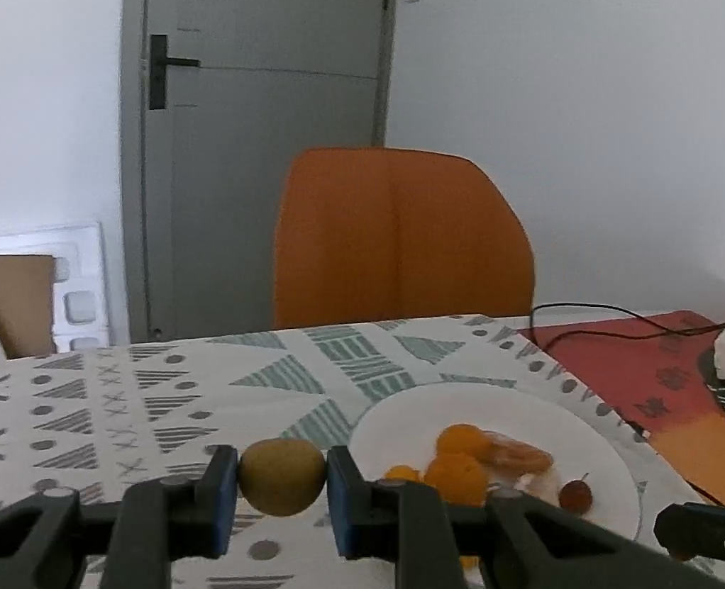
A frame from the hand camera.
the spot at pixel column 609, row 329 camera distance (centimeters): 68.4
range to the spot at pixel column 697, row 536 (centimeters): 16.5
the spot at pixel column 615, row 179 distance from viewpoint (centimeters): 100.2
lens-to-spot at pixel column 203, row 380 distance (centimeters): 44.2
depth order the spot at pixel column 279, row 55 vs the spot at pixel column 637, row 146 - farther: spot at pixel column 279, row 55
